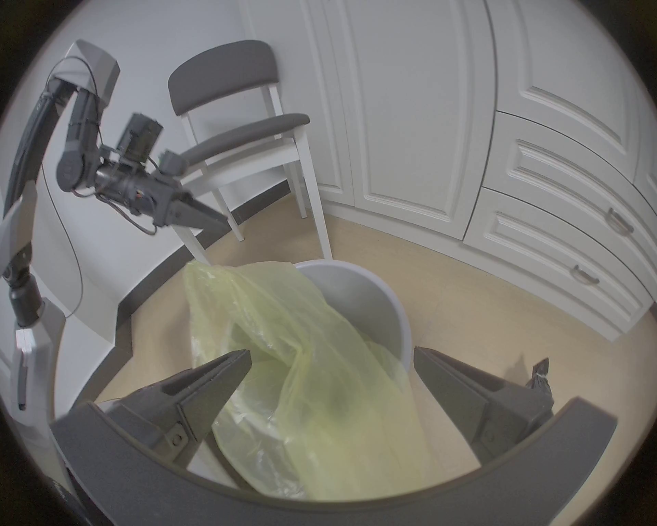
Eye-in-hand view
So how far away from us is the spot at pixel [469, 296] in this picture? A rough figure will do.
17 inches

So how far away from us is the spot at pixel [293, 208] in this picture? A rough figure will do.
37 inches

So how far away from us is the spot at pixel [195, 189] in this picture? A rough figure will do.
12 inches

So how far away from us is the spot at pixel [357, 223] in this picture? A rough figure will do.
29 inches

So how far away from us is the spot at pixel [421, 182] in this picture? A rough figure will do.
17 inches

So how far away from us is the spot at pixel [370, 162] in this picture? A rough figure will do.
20 inches

